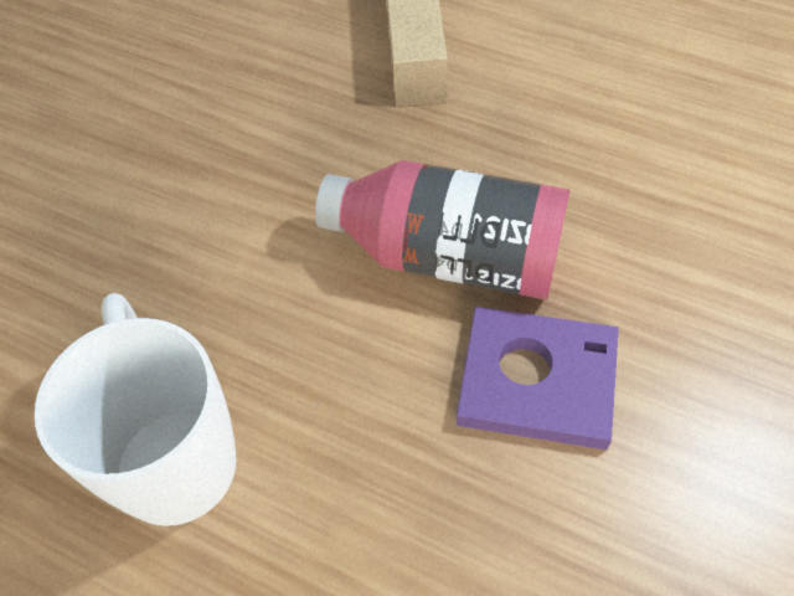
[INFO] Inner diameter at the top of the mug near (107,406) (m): 0.069
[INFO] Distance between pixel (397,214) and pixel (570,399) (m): 0.126
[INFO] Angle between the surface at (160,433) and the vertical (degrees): 90
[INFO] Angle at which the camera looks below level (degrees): 57
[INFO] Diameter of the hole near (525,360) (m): 0.027
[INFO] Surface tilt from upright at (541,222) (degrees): 71
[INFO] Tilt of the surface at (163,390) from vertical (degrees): 7
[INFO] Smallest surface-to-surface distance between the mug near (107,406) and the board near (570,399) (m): 0.108
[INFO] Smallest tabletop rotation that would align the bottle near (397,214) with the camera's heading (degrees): 71
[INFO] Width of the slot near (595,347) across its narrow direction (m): 0.006
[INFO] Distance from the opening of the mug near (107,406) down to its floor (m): 0.078
